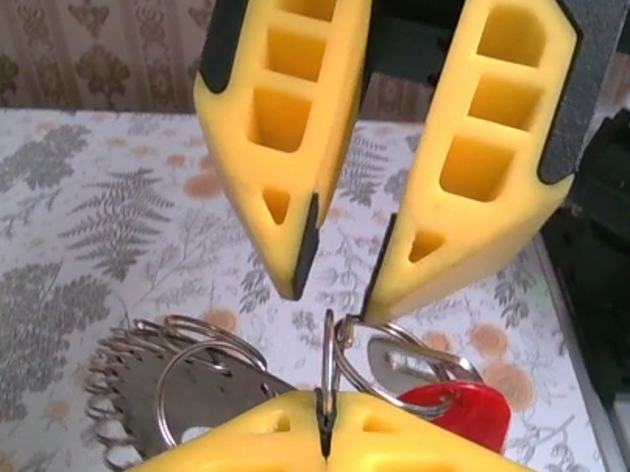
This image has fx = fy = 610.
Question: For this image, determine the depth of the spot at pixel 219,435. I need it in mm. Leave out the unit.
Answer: 79

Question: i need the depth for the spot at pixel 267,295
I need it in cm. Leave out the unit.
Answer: 48.7

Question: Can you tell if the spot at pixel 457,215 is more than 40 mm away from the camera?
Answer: Yes

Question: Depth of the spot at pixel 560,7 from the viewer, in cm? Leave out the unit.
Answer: 10.1

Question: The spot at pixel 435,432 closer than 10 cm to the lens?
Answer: Yes

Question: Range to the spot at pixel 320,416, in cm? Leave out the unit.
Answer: 8.3

